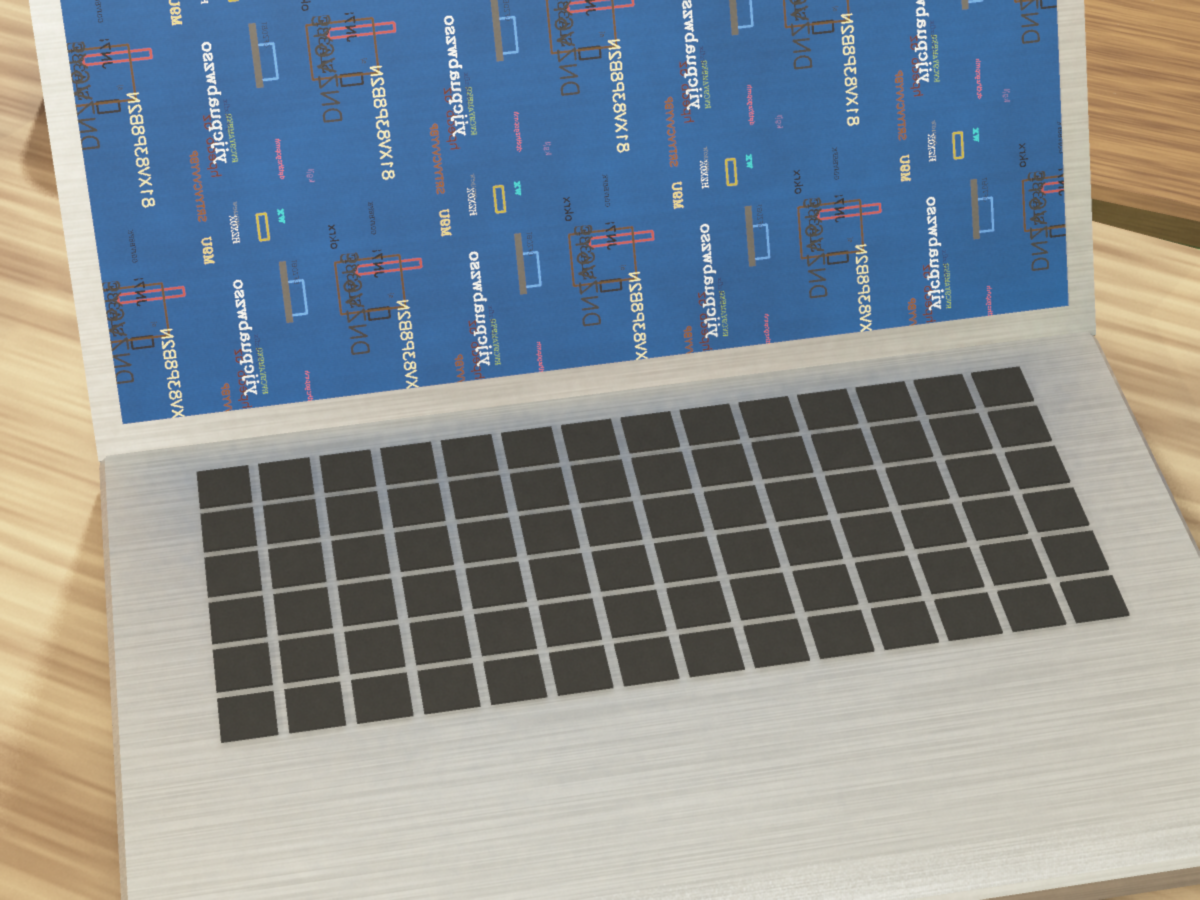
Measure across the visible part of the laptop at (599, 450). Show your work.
Physical span: about 32.7 cm
Edge pixels: (97, 450), (1150, 450)
Apparent span = 1150 - 97 = 1053 px
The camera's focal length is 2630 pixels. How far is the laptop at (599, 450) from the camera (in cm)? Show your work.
Depth = focal length * physical span / apparent span = 2630 * 32.7 / 1053 = 81.7 cm
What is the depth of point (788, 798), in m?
0.71
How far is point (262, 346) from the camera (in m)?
0.82
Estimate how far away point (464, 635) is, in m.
0.76
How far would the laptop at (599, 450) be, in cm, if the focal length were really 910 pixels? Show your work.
Depth = focal length * physical span / apparent span = 910 * 32.7 / 1053 = 28.3 cm
